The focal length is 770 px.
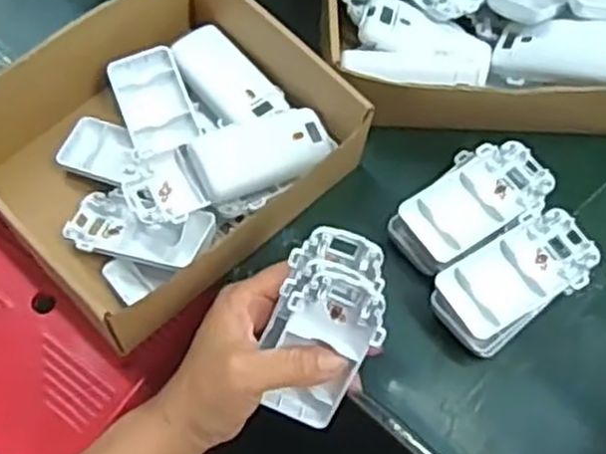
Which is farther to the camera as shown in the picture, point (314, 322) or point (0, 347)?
point (0, 347)

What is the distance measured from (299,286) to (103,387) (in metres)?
0.395

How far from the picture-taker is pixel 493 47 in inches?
21.70

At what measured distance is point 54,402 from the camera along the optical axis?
0.732 meters

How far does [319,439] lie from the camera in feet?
2.686

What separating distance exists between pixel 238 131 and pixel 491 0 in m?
0.195

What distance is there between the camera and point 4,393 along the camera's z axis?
734 millimetres

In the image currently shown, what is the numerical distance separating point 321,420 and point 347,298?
0.075 meters

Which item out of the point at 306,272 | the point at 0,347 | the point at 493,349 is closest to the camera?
the point at 306,272

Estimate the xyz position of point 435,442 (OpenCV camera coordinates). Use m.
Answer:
(0.077, 0.126, 0.460)

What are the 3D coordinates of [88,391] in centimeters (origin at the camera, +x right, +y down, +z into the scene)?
(-20.8, 16.0, 73.8)

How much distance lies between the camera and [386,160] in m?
0.532

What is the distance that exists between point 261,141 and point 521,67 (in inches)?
7.21

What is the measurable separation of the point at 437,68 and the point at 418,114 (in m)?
0.043

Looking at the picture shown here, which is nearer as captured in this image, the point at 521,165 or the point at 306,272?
the point at 306,272

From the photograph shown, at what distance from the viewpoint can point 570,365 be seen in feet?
1.600

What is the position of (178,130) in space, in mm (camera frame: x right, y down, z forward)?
(-84, -65, 519)

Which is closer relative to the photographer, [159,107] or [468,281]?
[468,281]

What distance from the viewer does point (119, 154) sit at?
526 mm

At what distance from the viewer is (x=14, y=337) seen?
2.467ft

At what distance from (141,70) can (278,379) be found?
238mm

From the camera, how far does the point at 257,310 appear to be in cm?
43.8

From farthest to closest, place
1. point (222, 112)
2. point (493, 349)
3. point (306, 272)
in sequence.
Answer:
point (222, 112)
point (493, 349)
point (306, 272)
